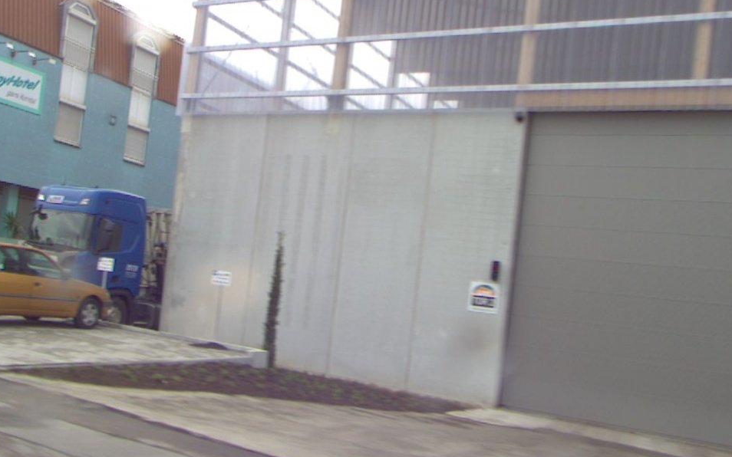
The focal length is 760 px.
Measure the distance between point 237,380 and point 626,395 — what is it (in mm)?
7838

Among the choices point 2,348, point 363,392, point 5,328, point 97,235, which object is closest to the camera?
point 2,348

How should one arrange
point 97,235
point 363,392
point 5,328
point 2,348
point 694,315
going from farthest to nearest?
1. point 97,235
2. point 363,392
3. point 694,315
4. point 5,328
5. point 2,348

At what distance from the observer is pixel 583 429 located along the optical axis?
14772 millimetres

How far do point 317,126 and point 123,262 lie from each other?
234 inches

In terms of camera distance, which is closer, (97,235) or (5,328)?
(5,328)

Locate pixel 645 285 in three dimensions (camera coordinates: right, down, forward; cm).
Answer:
(535, 108, 1505)

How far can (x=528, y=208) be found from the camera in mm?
16235

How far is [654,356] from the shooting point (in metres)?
14.8

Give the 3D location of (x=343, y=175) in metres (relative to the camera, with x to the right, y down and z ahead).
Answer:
(-0.56, -1.17, 17.79)

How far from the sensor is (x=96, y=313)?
13.8 meters

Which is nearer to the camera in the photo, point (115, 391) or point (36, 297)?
point (115, 391)

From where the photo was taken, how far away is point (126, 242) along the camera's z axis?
62.5 ft

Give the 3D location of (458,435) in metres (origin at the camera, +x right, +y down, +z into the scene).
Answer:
(1.39, 3.04, 11.47)

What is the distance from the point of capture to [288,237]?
1821 centimetres

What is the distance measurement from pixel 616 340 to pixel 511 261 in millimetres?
2501

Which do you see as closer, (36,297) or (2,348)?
(2,348)

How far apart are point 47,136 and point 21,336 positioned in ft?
59.0

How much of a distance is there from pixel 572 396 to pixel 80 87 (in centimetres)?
2226

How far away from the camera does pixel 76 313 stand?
13.3m

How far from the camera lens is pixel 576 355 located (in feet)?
50.6

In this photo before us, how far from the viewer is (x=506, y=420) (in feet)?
48.4

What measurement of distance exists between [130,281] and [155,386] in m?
9.80
